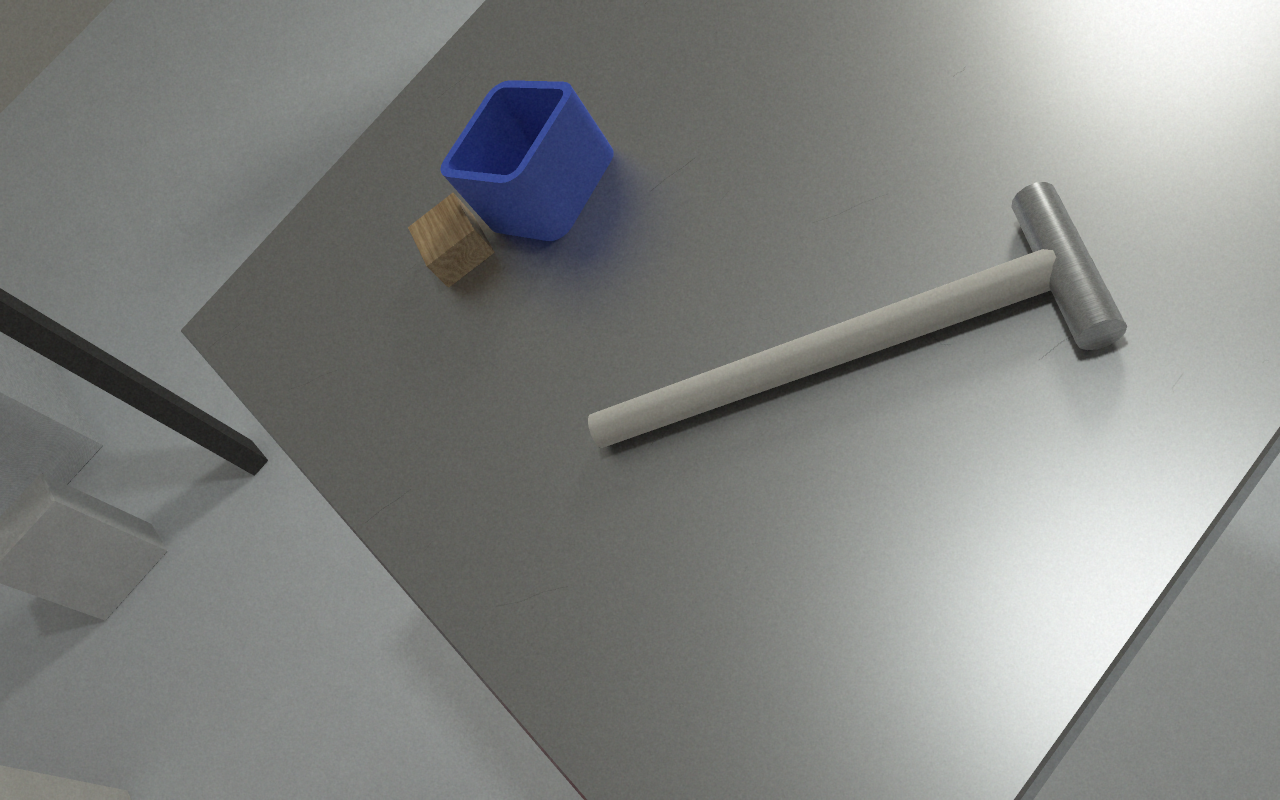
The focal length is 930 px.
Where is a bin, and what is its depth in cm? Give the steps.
Pixel: (545, 169)
Opposite edges: (487, 223), (575, 92)
Size in pixels = √((575 − 487)² + (223 − 92)²) = 158 px
Actual size ≈ 13.4 cm
Distance from the camera = focal length × actual size / size in pixels = 930 × 13.4 / 158 = 78.9 cm
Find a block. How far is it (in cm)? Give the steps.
Pixel: (450, 240)
Opposite edges: (424, 260), (476, 220)
Size in pixels = √((476 − 424)² + (260 − 220)²) = 66 px
Actual size ≈ 5.6 cm
Distance from the camera = focal length × actual size / size in pixels = 930 × 5.6 / 66 = 78.9 cm
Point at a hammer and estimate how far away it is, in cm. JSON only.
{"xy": [901, 323], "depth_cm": 56.6}
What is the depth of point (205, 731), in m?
1.765
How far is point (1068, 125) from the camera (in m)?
0.611
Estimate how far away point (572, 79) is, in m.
0.890
